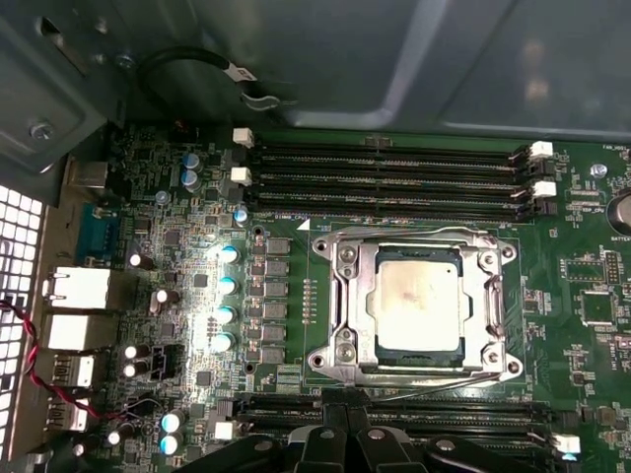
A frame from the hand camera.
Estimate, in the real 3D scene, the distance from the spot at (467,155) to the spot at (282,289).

around 118 mm

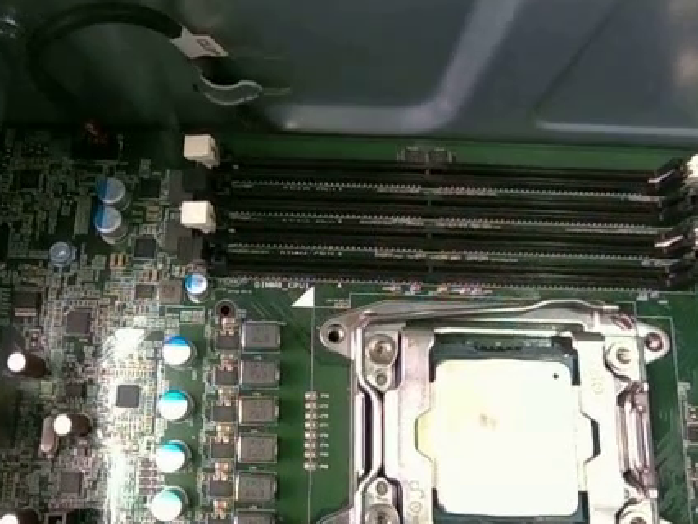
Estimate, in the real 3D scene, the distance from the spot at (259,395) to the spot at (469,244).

around 76 mm

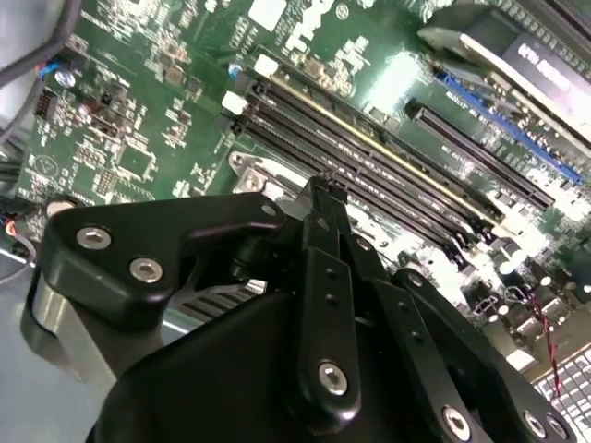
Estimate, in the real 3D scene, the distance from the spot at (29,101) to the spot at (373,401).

around 166 mm

